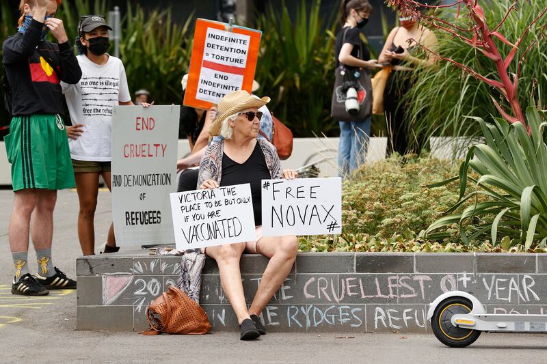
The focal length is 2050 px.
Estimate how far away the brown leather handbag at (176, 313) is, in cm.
1175.8
